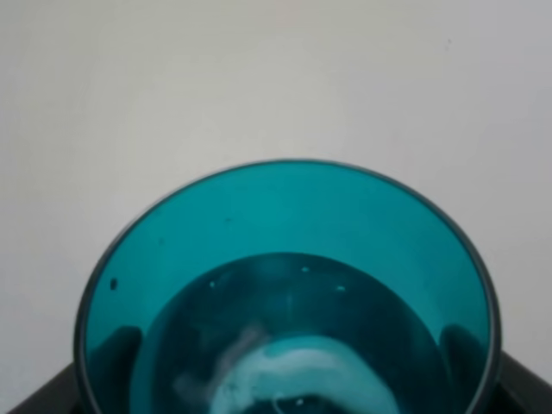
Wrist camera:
Depth reading at the point at (110,143)? I need it in cm.
It's roughly 29.0 centimetres from the lens.
How much farther from the camera is the point at (141,71) than the point at (233,138)? I need it in cm.
4.9 centimetres behind.
In the actual world, the point at (540,126) is how far from the point at (153,86)? I need it in cm.
Looks like 22.1 centimetres.
